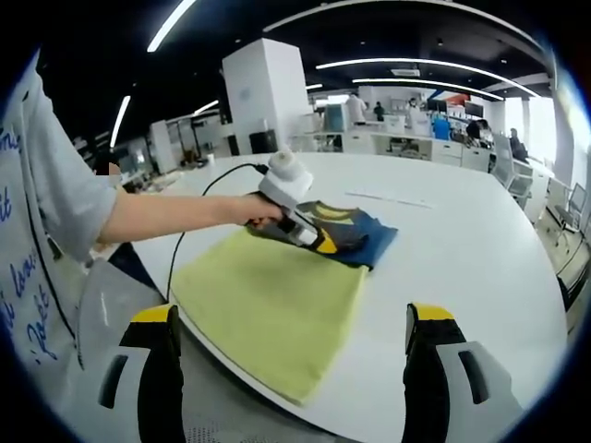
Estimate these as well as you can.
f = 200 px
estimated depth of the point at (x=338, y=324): 24.3 centimetres.
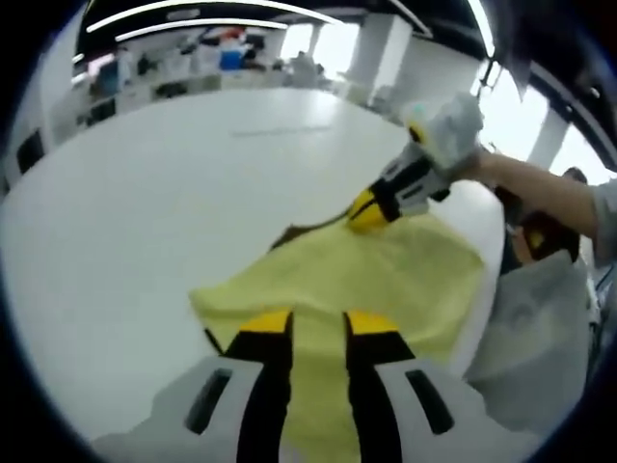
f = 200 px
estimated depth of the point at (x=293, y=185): 31.0 centimetres.
